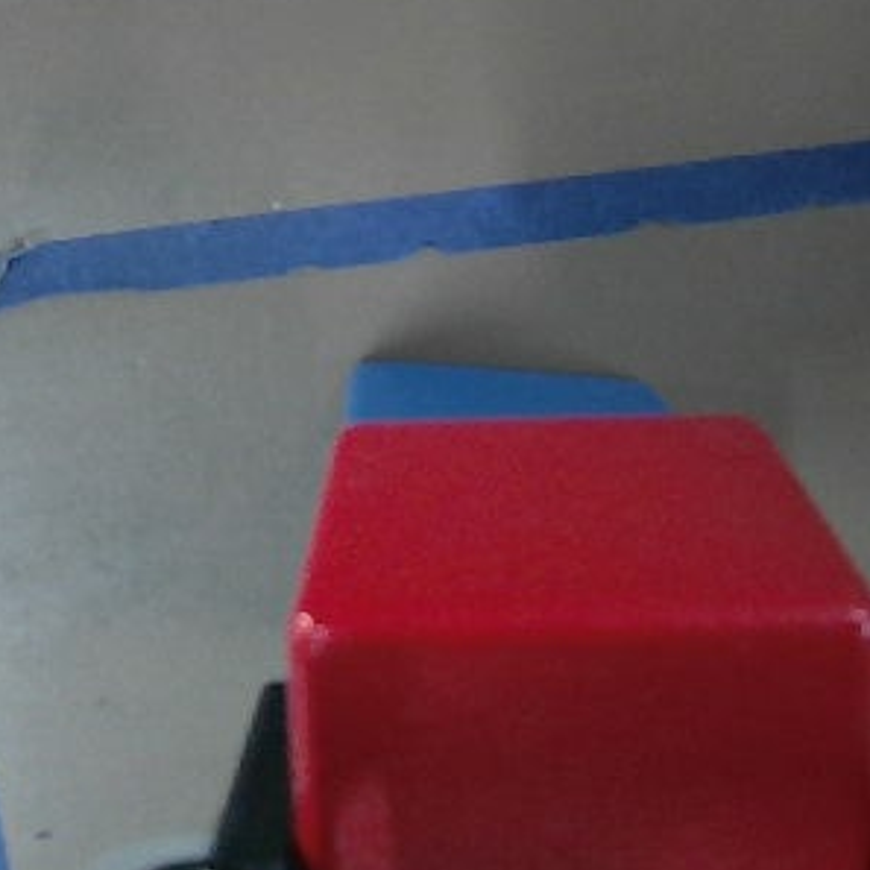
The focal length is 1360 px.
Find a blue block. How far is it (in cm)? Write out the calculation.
Pixel: (499, 391)
Edge pixels: (347, 392), (651, 392)
Size in the image = 651 - 347 = 304 px
Physical size ≈ 4.8 cm
Distance = focal length * physical size / size in the image = 1360 * 4.8 / 304 = 21.5 cm
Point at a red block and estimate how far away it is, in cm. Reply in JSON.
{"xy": [581, 686], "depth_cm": 11.8}
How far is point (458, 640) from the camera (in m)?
0.12
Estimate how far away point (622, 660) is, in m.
0.12
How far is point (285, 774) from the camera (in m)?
0.13
